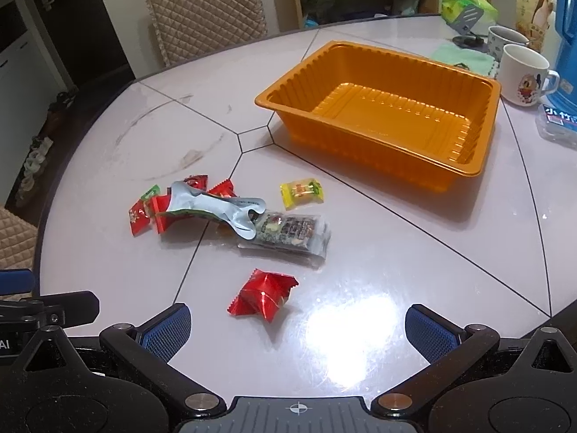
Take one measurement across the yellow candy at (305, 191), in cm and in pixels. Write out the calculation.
Actual size ≈ 4.6 cm
Endpoints: (282, 197), (322, 188)
Size in pixels = √((322 − 282)² + (197 − 188)²) = 41 px
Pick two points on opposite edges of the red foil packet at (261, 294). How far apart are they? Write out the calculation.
Actual size ≈ 3.8 cm
Endpoints: (244, 283), (280, 308)
Size in pixels = √((280 − 244)² + (308 − 283)²) = 44 px
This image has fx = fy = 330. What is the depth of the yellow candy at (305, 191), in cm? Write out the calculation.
Depth = focal length × actual size / size in pixels = 330 × 4.6 / 41 = 37.0 cm
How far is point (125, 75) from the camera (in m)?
2.359
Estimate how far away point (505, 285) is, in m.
0.275
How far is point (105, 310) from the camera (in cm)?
31.6
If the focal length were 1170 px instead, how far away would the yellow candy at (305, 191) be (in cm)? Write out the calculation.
Depth = focal length × actual size / size in pixels = 1170 × 4.6 / 41 = 131.3 cm
